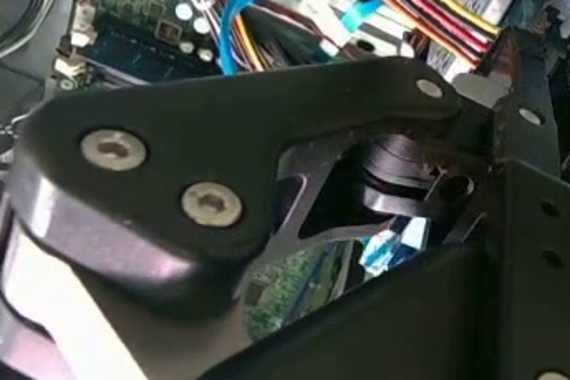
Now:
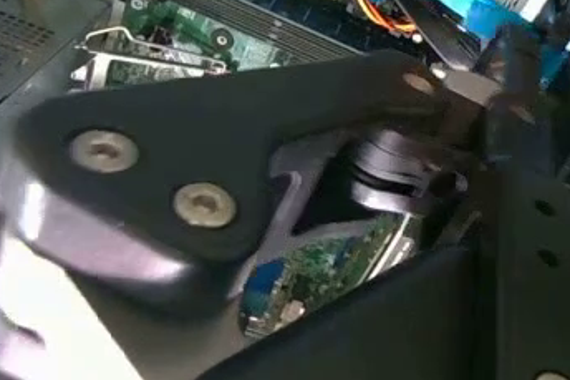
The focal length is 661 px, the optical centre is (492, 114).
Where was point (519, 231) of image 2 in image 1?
on the gripper
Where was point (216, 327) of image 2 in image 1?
on the gripper
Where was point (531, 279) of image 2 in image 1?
on the gripper
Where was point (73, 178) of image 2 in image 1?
on the gripper
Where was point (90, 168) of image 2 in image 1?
on the gripper
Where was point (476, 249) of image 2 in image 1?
on the gripper
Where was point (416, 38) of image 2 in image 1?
hidden
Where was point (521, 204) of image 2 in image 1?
on the gripper
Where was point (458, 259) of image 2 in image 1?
on the gripper
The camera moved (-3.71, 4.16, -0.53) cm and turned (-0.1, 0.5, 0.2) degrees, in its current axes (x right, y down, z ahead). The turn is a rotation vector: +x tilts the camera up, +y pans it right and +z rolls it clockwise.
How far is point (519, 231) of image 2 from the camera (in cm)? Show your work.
Match in image 1: it moves with the camera, so can't triangulate
Depth ≈ 8.4 cm
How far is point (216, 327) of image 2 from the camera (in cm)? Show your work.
Match in image 1: it moves with the camera, so can't triangulate
Depth ≈ 6.8 cm
